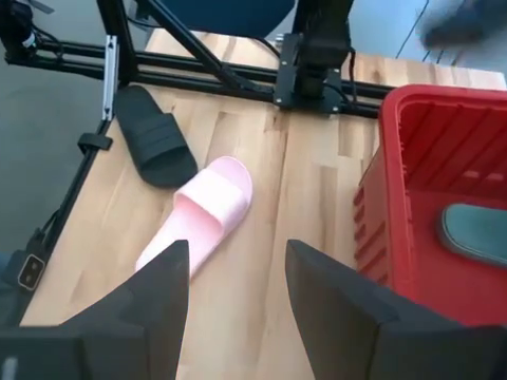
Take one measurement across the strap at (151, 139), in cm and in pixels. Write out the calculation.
True span ≈ 9.1 cm
Opposite edges: (130, 148), (178, 128)
Apparent span = √((178 - 130)² + (148 - 128)²) = 52 px
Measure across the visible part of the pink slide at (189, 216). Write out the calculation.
True span ≈ 9.8 cm
Opposite edges: (173, 202), (219, 242)
Apparent span = √((219 - 173)² + (242 - 202)²) = 61 px
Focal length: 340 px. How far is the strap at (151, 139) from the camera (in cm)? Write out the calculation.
Distance from the camera = focal length × true span / apparent span = 340 × 9.1 / 52 = 59.5 cm
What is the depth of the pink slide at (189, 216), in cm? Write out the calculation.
Distance from the camera = focal length × true span / apparent span = 340 × 9.8 / 61 = 54.6 cm
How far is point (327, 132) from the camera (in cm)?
65.1
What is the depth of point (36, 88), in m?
1.93
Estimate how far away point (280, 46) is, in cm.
75.9
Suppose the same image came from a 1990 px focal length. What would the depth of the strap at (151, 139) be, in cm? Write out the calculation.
Distance from the camera = focal length × true span / apparent span = 1990 × 9.1 / 52 = 348.2 cm
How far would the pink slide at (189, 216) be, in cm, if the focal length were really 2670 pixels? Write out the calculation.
Distance from the camera = focal length × true span / apparent span = 2670 × 9.8 / 61 = 429.0 cm
